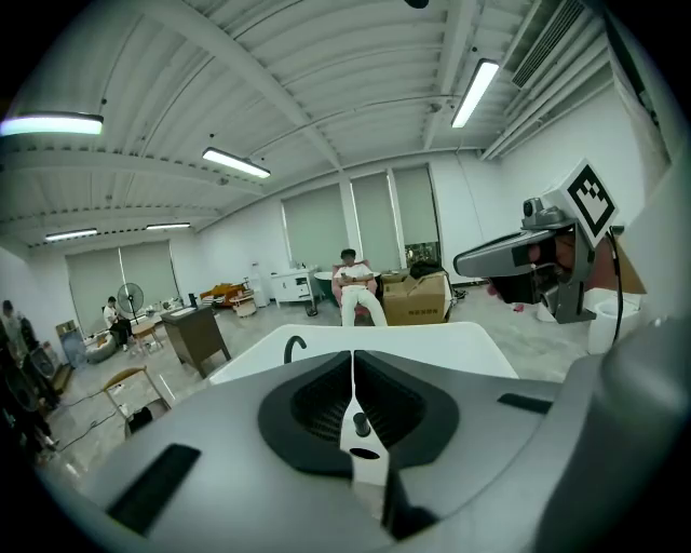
Looking through the camera, the spot at <225, 172> is about 2.24 m away.
Relative to the spot at <268, 145>, the spot at <335, 245> is further back by 1.87 m.
Depth-wise, of the spot at <213, 230> and the spot at <370, 131>, the nearer is the spot at <370, 131>.
The range from the camera to the spot at <409, 232> is 3.15 m.
Looking through the camera, the spot at <238, 297> is about 3.28 m away.
